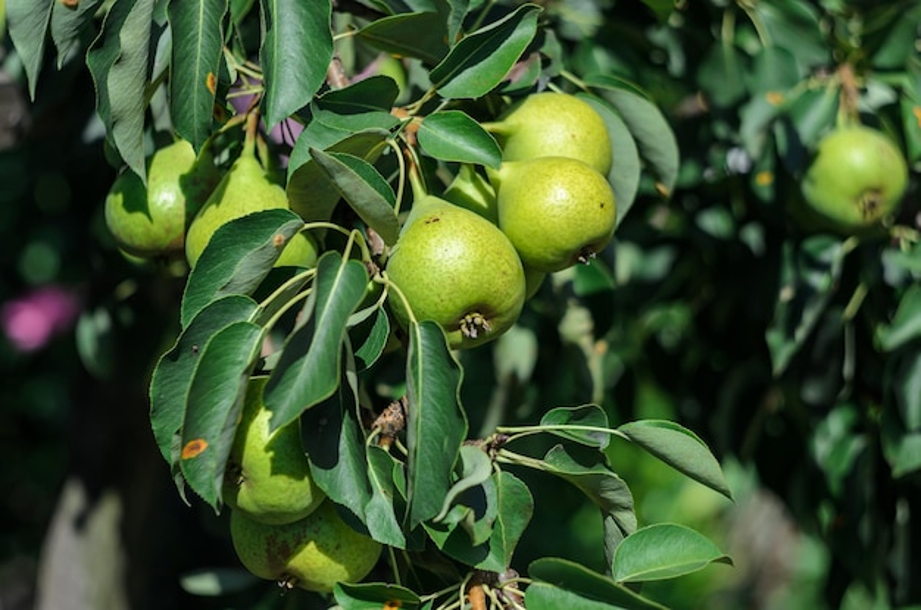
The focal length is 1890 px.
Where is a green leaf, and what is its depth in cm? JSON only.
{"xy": [431, 419], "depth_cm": 75.1}
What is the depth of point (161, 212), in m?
0.863
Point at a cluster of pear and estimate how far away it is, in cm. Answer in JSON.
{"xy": [508, 221], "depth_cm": 82.5}
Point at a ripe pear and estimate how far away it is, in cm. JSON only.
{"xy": [456, 274], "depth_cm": 77.1}
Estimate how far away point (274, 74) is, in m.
0.793
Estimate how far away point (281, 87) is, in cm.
79.4
